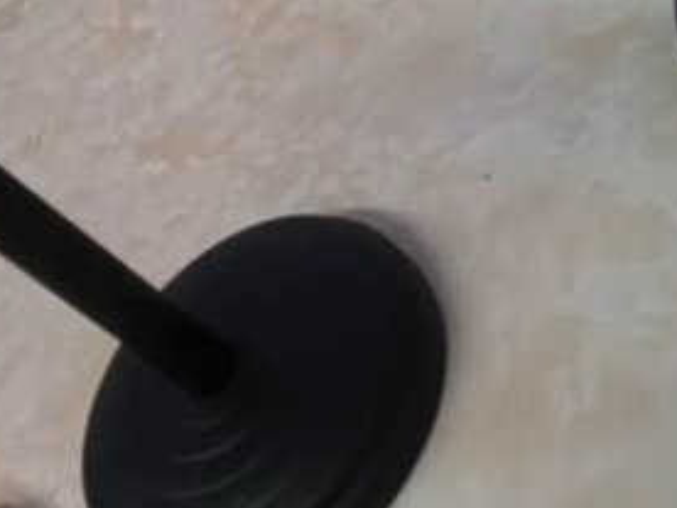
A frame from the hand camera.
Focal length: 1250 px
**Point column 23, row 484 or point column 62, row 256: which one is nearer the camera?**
point column 62, row 256

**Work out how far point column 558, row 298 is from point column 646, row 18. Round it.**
approx. 9 cm

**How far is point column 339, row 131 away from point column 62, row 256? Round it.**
approx. 13 cm

